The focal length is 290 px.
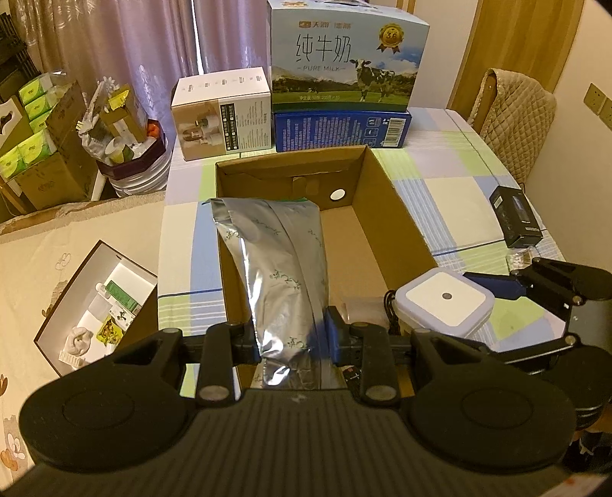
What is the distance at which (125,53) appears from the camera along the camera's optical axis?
1.018 metres

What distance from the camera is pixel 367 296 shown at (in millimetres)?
397

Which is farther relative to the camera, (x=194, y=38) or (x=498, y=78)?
(x=194, y=38)

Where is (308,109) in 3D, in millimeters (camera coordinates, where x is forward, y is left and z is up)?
(493, -17, 252)

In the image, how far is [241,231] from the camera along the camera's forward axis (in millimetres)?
120

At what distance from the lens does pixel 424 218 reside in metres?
0.488

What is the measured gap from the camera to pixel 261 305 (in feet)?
0.367

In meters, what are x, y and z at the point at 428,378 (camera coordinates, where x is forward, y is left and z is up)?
(0.068, -0.036, -0.038)

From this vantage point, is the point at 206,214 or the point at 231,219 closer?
the point at 231,219

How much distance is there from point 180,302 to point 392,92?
52.3 centimetres

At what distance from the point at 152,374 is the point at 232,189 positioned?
0.350m

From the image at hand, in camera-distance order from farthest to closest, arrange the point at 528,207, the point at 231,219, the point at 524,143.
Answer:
the point at 524,143
the point at 528,207
the point at 231,219

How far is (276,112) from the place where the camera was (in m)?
0.489

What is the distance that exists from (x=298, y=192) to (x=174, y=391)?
0.389 m

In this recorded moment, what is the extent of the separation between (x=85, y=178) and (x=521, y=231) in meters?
1.365

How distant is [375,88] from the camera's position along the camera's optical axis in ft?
1.525

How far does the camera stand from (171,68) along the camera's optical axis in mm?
1178

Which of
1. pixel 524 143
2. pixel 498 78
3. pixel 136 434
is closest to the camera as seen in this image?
pixel 136 434

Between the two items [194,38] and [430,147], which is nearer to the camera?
[430,147]

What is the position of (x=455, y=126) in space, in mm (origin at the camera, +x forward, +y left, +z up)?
(679, -445, 337)

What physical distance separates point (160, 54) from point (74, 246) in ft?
3.425

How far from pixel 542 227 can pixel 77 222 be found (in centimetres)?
139.1

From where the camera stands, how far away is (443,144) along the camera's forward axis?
0.620 metres
